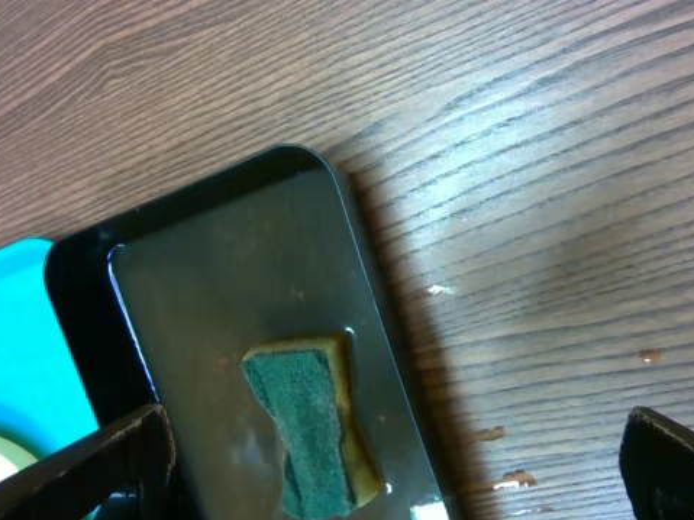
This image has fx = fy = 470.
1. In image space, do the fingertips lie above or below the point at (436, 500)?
In the shot, the fingertips are above the point at (436, 500).
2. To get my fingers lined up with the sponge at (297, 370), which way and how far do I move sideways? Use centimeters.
5.1 cm to the left.
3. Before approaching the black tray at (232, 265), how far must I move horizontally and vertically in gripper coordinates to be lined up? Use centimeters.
Move the gripper 9.4 cm to the left and 4.5 cm down.
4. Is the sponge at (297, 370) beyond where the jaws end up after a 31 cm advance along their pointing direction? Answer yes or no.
No
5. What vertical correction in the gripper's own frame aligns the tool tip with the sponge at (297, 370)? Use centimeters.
The gripper's vertical error to the sponge at (297, 370), expressed in its own frame, is 8.3 cm down.
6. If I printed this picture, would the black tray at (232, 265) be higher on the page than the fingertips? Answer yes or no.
Yes.
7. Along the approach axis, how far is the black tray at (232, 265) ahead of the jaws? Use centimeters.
17.2 cm along the approach axis.
